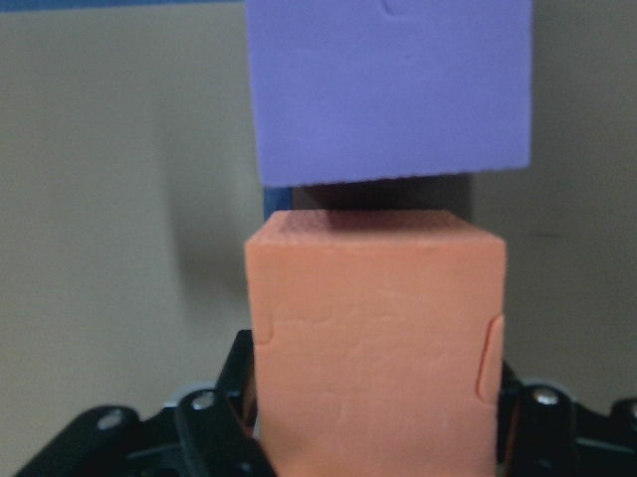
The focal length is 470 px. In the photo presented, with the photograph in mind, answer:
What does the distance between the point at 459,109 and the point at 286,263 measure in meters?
0.050

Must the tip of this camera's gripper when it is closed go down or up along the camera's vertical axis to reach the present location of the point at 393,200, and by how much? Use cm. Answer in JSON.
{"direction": "up", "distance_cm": 5.2}

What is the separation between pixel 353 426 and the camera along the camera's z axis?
11.1 cm

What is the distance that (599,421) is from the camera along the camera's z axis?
10.3 centimetres

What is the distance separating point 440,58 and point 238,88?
0.265 ft

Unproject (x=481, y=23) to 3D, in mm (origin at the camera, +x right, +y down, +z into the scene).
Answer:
(32, -44, 96)

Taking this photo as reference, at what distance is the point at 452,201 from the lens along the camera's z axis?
6.39 inches

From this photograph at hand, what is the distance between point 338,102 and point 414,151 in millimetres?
20

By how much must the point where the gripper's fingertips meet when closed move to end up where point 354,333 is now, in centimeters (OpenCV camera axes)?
(-0.5, -1.7, -5.2)

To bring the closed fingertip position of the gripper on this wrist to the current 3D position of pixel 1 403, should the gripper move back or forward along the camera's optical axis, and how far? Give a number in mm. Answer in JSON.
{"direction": "forward", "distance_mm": 21}

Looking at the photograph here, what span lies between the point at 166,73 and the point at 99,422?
111mm

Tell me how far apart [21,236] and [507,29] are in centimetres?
17.0

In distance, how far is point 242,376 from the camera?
12.1cm

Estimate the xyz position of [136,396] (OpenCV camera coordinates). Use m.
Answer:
(-0.073, 0.061, 0.178)

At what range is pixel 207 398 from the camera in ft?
0.353

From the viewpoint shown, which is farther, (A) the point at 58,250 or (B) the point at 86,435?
(A) the point at 58,250

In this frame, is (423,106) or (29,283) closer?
(423,106)

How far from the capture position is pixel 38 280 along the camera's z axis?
0.171 m

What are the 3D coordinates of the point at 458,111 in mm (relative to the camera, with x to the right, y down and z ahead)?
(28, -27, 100)

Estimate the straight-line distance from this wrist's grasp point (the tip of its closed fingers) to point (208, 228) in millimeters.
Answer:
68

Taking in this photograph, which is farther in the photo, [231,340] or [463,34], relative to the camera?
[231,340]

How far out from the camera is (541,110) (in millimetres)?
156

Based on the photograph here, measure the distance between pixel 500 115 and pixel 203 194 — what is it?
10.3 cm

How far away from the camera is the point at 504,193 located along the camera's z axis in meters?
0.162

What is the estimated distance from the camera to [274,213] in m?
0.152
